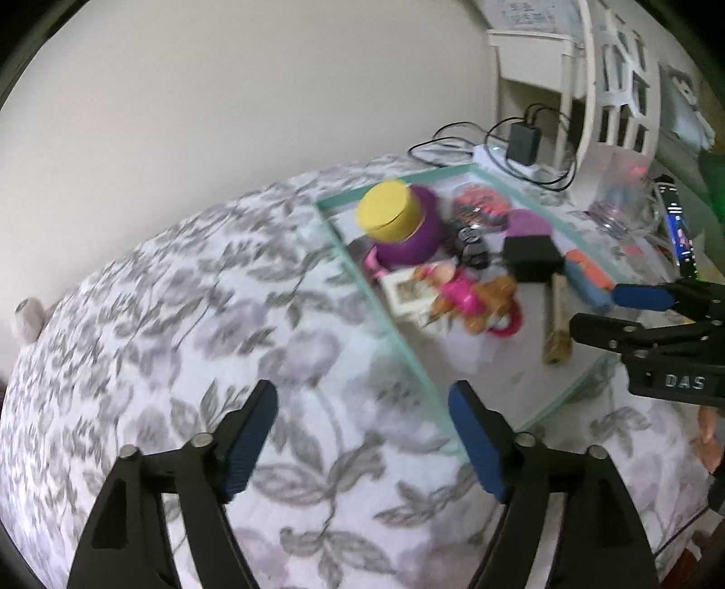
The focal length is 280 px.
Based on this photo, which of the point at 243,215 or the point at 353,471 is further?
the point at 243,215

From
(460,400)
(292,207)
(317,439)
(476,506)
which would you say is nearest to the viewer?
(460,400)

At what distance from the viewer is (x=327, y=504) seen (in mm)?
134

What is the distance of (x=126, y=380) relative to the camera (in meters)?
0.202

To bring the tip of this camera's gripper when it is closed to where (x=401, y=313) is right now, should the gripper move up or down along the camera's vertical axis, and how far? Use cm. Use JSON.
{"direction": "up", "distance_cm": 3.3}

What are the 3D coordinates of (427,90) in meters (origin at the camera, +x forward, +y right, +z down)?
(0.407, 0.128, -0.431)

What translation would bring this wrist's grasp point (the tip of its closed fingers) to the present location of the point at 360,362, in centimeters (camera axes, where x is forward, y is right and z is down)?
(6.3, -0.1, 0.1)

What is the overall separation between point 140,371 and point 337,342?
0.670 ft

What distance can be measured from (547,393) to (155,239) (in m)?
0.573

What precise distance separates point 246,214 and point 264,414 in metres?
0.351

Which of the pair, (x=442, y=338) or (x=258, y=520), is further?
(x=442, y=338)

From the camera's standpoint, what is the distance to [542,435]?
0.139m

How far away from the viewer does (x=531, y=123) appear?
28.9 cm

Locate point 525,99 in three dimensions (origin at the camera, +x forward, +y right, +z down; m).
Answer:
(0.441, 0.403, -0.520)

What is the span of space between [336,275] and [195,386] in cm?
15.9

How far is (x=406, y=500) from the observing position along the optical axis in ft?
0.428

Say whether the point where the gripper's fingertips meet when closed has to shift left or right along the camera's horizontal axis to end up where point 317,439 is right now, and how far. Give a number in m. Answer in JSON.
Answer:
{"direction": "left", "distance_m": 0.027}

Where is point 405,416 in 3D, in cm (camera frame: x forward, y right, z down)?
(16.4, 2.8, 6.6)

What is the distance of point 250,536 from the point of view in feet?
0.391

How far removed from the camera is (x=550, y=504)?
109mm

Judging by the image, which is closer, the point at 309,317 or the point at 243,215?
the point at 309,317

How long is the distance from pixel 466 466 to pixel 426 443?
30 millimetres

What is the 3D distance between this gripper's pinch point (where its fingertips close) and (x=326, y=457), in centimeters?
6.3

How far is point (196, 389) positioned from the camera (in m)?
0.192

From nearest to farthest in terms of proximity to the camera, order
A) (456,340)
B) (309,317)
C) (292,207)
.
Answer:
(456,340), (309,317), (292,207)

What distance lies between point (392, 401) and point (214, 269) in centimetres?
24.7

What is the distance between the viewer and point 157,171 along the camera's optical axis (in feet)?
1.164
